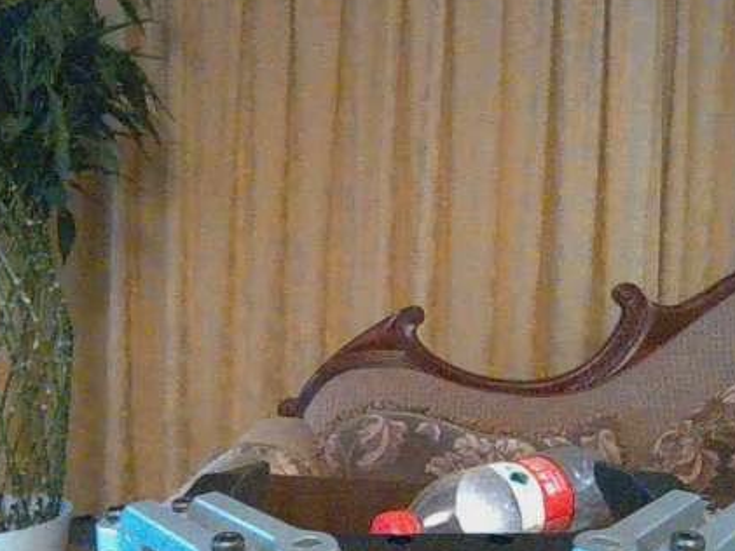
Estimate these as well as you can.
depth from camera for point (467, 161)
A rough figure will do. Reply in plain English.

I'd estimate 2.3 meters.

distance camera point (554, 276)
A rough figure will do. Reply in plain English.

It's roughly 2.2 meters from the lens.

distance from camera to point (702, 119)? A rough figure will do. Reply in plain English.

Roughly 2.2 meters.

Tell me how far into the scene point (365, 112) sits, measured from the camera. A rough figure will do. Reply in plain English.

2.3 meters from the camera.

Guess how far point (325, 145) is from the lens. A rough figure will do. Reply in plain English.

2.4 meters, roughly.

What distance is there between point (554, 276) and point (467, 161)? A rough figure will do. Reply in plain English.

Estimated: 0.5 meters.

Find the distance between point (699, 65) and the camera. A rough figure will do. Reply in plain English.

Roughly 2.2 meters from the viewpoint.

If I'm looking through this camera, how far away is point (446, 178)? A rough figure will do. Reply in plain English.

Approximately 2.3 meters.

